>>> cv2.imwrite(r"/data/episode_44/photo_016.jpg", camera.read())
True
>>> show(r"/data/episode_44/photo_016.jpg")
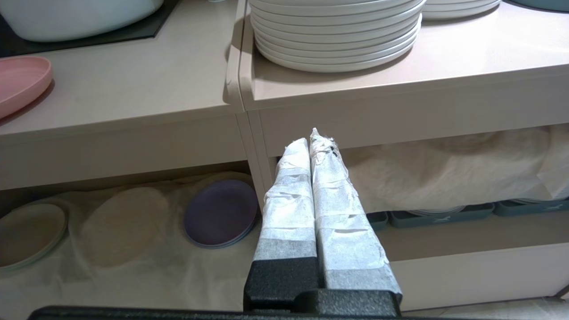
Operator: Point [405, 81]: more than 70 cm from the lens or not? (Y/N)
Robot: N
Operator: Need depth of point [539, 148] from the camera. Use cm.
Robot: Roughly 59.7 cm
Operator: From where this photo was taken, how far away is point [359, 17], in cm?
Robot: Roughly 31.3 cm
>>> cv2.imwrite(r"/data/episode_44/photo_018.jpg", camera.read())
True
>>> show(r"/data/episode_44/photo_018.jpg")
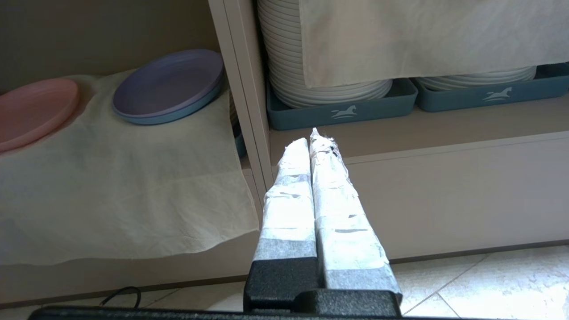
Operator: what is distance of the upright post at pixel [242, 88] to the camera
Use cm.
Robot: Roughly 35.3 cm
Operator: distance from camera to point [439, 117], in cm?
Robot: Roughly 48.4 cm
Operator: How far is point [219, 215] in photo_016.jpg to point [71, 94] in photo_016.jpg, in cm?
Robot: Roughly 41.8 cm
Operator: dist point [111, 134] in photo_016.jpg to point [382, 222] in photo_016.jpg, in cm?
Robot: Roughly 59.9 cm
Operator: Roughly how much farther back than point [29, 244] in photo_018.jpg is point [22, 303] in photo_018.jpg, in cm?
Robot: Roughly 24.5 cm
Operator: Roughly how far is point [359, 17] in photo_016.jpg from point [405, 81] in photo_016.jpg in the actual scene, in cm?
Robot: Roughly 9.2 cm
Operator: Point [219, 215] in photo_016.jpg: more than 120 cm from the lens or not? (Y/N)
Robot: N
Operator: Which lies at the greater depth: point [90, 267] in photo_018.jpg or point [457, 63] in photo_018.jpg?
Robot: Point [90, 267] in photo_018.jpg
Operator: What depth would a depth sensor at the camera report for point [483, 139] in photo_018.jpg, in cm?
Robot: Roughly 44.2 cm
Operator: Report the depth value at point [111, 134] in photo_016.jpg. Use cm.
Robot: Roughly 36.3 cm
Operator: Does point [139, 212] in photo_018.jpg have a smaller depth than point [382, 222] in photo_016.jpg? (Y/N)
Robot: Y
